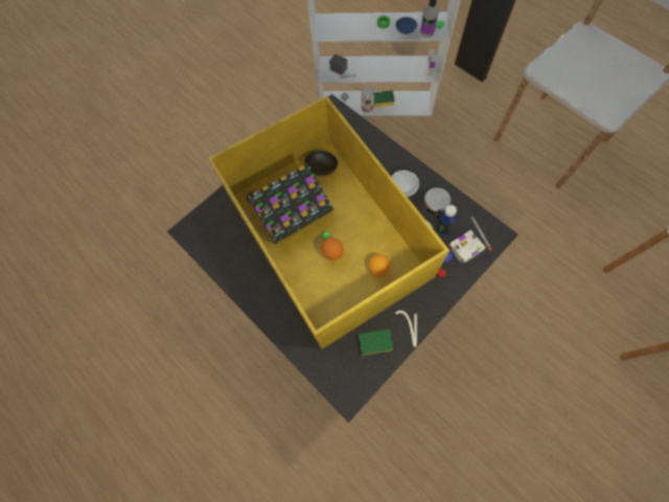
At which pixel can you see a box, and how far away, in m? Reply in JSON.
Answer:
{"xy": [291, 203], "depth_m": 1.291}

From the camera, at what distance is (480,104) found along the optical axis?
2.263 metres

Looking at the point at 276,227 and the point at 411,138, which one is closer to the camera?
the point at 276,227

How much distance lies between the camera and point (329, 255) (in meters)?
1.266

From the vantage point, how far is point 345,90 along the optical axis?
2.340 meters

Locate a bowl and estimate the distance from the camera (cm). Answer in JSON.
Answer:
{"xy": [321, 162], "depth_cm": 144.6}

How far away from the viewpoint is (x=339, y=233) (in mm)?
1349

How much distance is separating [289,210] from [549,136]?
158.5cm

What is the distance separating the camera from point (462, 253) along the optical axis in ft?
4.192

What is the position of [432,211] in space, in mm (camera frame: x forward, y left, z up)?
(1343, -309, 124)

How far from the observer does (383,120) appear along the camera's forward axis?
88.70 inches

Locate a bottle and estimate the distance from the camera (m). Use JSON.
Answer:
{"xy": [446, 220], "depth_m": 1.247}

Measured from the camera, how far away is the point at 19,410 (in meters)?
1.793

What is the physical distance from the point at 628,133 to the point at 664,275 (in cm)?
75.9

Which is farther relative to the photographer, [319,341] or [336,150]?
[336,150]

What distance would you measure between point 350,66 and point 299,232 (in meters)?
1.130

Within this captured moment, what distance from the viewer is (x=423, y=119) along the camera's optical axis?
2.243 metres

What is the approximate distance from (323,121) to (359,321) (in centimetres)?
64.6

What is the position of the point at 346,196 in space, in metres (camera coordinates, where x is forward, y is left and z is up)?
(1.397, -0.040, 0.181)

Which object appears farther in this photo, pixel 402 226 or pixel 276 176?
pixel 276 176
